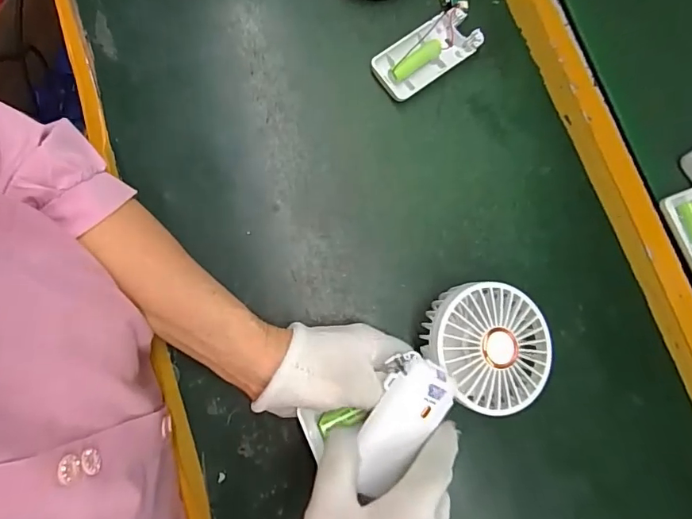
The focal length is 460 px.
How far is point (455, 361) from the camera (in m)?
0.29
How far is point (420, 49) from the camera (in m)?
0.39
